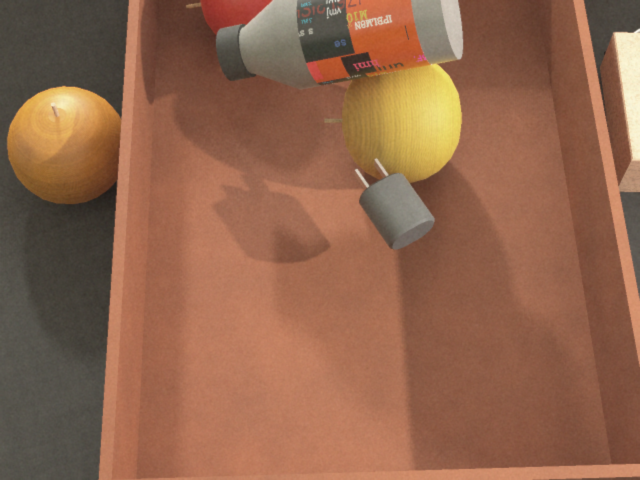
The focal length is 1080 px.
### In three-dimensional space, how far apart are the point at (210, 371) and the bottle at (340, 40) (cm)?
19.1

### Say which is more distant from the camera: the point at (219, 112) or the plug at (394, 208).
point at (219, 112)

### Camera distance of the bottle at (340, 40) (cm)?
56.6

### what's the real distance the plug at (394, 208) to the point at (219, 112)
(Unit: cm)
15.1

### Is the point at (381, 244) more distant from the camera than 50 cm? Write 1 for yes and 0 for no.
1

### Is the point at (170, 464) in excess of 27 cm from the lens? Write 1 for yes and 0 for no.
1

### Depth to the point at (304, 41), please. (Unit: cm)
57.1

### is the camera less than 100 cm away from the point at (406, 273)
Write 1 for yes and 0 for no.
1

